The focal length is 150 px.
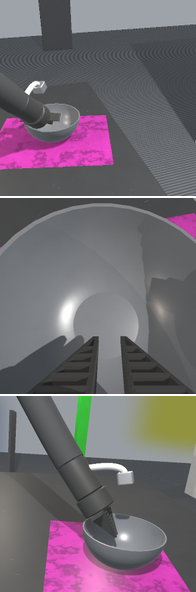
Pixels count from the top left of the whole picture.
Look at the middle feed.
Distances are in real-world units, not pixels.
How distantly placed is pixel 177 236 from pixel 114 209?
0.054m

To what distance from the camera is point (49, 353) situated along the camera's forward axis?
0.413 feet

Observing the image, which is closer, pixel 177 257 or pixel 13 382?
pixel 13 382

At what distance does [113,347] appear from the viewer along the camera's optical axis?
14.2cm

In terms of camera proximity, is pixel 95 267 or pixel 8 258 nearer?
pixel 8 258

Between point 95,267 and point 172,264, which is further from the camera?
point 95,267

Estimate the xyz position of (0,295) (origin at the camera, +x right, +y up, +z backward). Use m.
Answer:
(-0.064, 0.000, -0.100)

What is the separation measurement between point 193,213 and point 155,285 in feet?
0.476

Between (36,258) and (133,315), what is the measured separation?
10.5 cm

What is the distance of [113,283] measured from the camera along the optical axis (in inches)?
6.20

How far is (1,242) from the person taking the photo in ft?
0.548

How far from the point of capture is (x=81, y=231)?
0.403ft

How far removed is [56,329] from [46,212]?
14.2cm

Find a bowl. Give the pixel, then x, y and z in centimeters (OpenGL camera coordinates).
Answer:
(106, 298), at (1.0, -0.2, -15.5)

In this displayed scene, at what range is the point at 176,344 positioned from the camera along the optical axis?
12.8 cm

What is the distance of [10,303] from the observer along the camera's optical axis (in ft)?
0.354

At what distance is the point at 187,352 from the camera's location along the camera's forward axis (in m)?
0.119

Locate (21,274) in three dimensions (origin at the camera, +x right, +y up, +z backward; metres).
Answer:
(-0.056, 0.016, -0.111)
